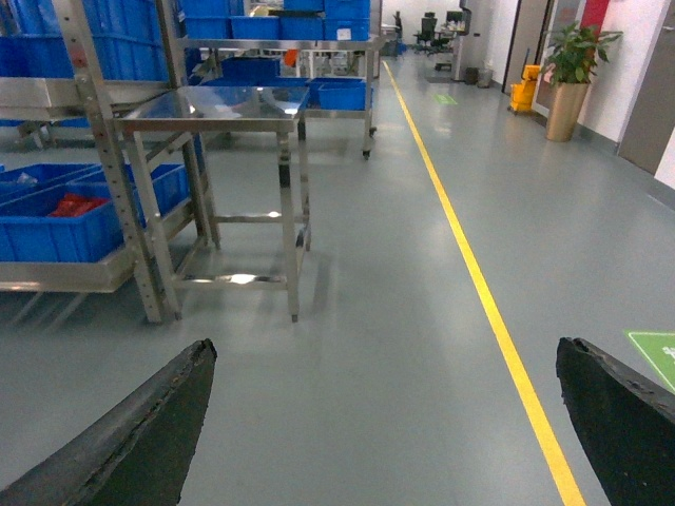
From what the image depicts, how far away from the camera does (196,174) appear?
1943mm

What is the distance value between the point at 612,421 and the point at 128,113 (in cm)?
153.4

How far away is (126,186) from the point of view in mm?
1347

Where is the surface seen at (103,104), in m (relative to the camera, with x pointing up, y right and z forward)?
(0.456, -0.697, 1.223)

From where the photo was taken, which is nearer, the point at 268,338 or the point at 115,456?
the point at 115,456

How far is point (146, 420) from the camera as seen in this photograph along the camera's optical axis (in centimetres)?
7.1

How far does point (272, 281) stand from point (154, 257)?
44.3 cm

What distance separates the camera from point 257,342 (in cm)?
157.4

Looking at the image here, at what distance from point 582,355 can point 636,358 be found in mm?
1776

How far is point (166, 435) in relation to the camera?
7.7cm

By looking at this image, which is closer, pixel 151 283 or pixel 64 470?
pixel 64 470

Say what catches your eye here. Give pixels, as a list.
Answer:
- steel table (210,105)

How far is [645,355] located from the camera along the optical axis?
1542 mm

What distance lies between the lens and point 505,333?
163.4 centimetres

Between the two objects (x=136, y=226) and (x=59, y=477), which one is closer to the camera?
(x=59, y=477)

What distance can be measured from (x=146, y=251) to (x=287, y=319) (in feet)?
1.893

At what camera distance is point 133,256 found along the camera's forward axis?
1.469m

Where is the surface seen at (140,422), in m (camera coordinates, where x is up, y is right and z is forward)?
(-0.027, -0.034, 0.071)
